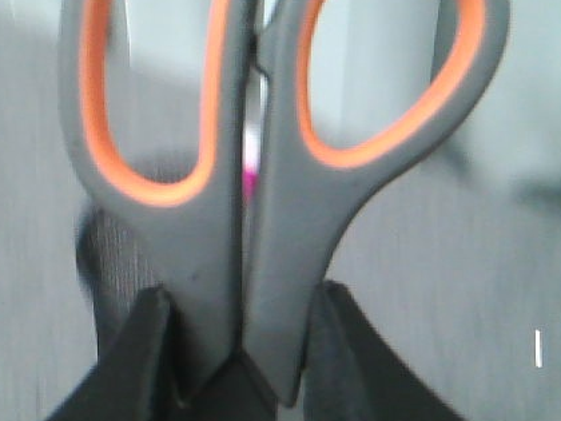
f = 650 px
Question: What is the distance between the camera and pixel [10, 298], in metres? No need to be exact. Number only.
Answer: 0.36

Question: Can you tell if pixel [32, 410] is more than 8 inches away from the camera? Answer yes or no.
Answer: yes

